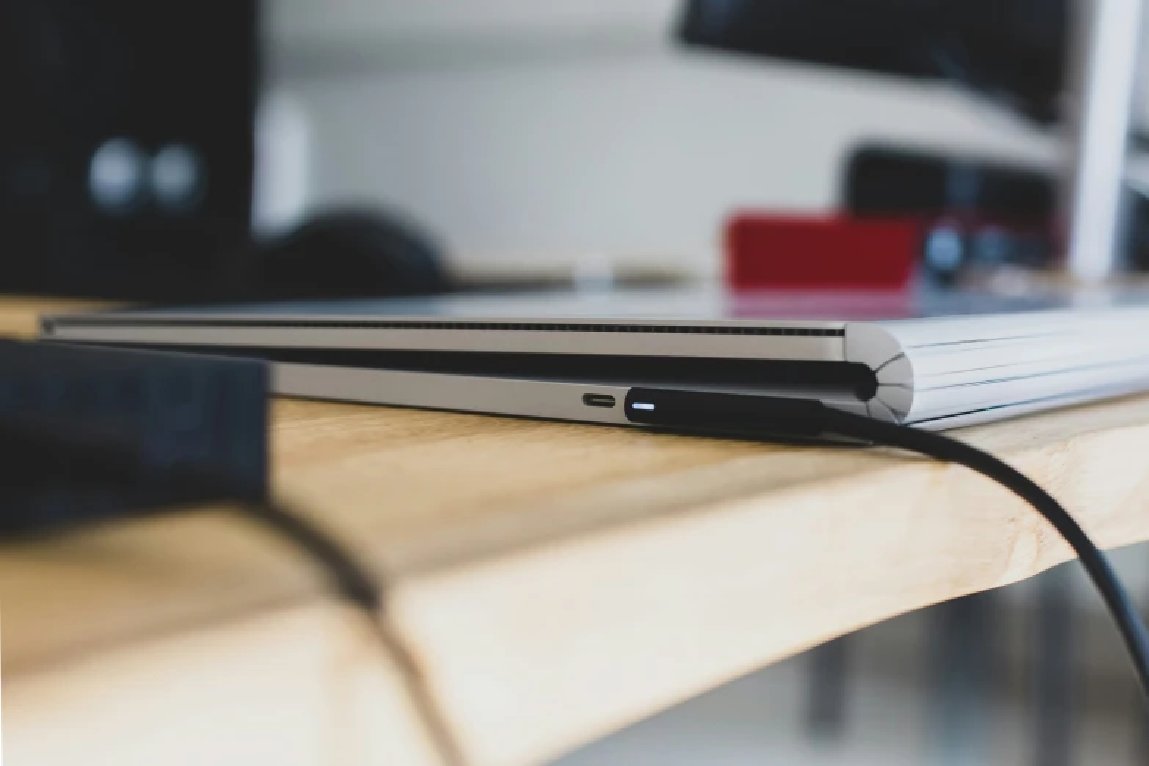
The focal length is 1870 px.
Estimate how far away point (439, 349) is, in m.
0.776
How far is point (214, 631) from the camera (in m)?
0.582
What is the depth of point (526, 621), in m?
0.615
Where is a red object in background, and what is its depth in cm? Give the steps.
Position in the image: (821, 253)
Opposite edges: (727, 251), (920, 251)
Size in pixels = 920 - 727 = 193 px
True size: about 13.0 cm
Depth = focal length * true size / size in pixels = 1870 * 13.0 / 193 = 126.0 cm
